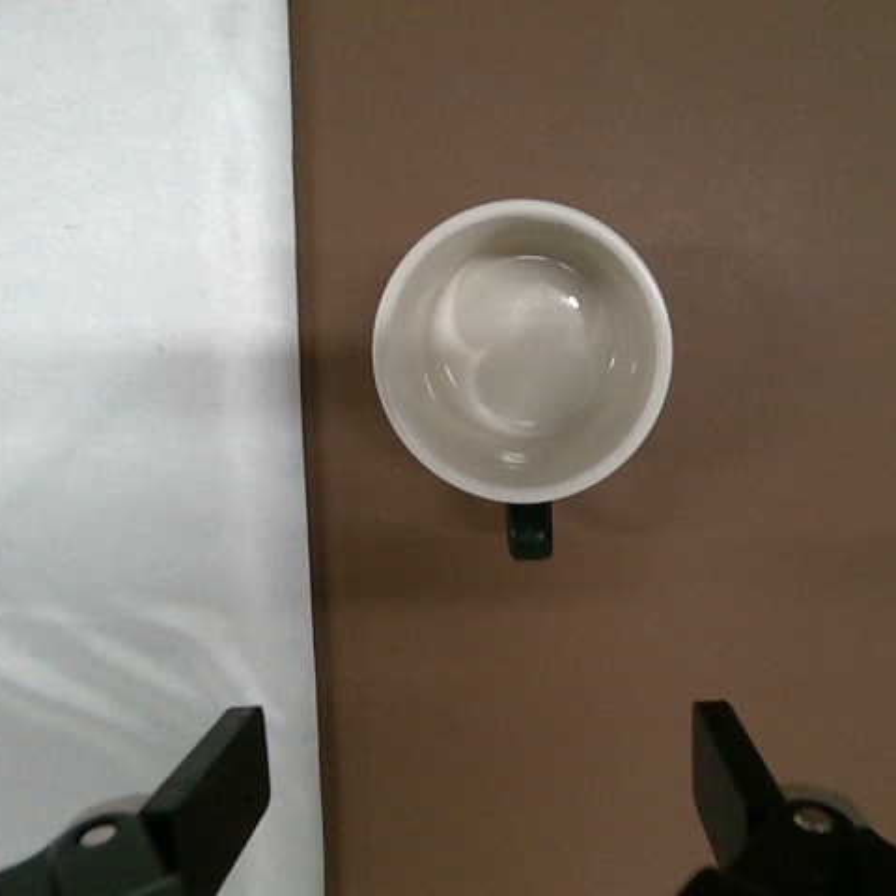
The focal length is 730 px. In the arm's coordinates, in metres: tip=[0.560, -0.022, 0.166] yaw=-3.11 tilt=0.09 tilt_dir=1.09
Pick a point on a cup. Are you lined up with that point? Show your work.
Cup: at (521, 344)
Spot straight below the gripper: (510, 551)
Offset right in the picture ≈ 0.003 m
Offset up in the picture ≈ 0.075 m
Picture right, in the arm's axes = (cos(yaw), sin(yaw)) = (cos(-3.11), sin(-3.11)) = (-1.000, -0.032)
Picture up, in the arm's axes = (-sin(yaw), cos(yaw)) = (0.032, -1.000)
Move = offset right · picture right + offset up · picture up = 0.003 · (-1.000, -0.032) + 0.075 · (0.032, -1.000) = (-0.001, -0.075) m
New position = tip + move = (0.560, -0.022) + (-0.001, -0.075) = (0.559, -0.097) m
Length of the move = √((-0.001)² + (-0.075)²) = 0.075 m
Lined up (within 0.02 m)? 0.075 ≥ 0.02, so no
